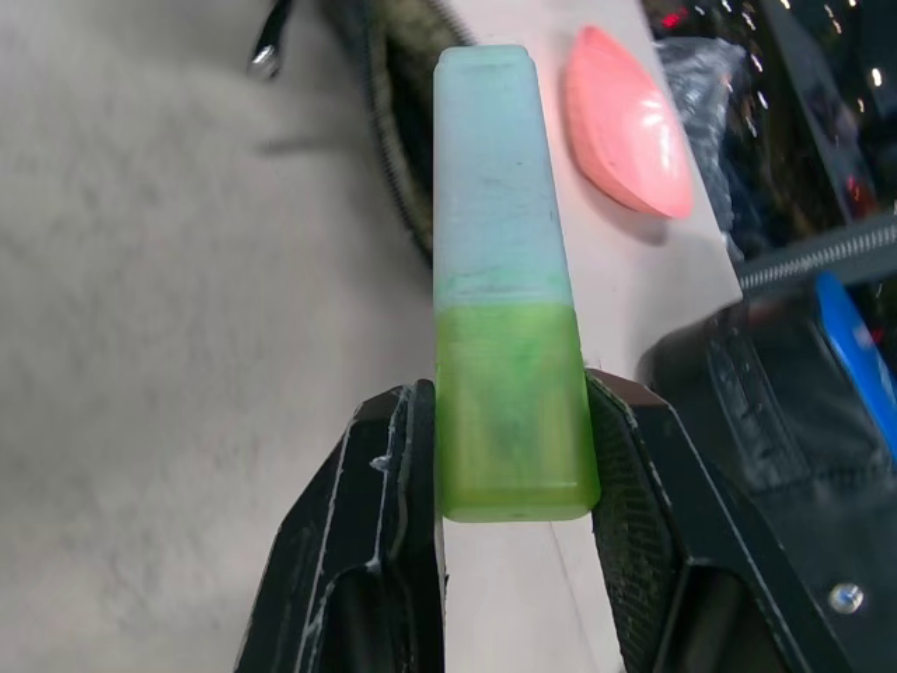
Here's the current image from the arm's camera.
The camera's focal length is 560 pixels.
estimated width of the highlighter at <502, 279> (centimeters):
2.5
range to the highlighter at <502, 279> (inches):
4.0
